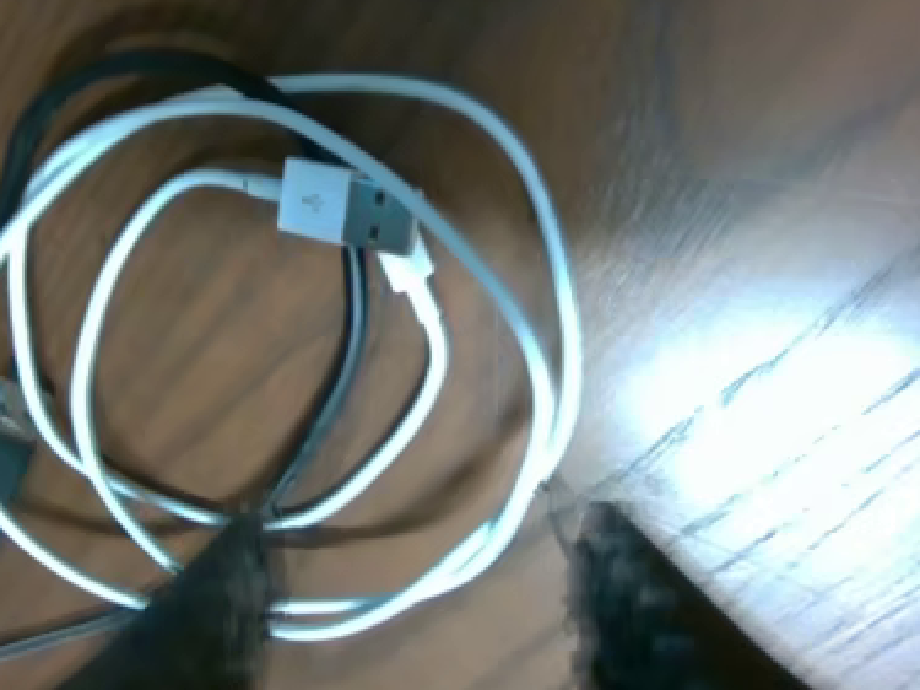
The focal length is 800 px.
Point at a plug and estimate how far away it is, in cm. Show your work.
Location: (339, 209)
Endpoints: (280, 194), (412, 219)
Apparent size = sqrt((412 - 280)^2 + (219 - 194)^2) = 134 px
True size ≈ 2.4 cm
Distance from the camera = focal length * true size / apparent size = 800 * 2.4 / 134 = 14.3 cm
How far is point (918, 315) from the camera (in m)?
0.137
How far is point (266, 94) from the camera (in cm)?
15.1
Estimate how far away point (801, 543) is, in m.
0.155
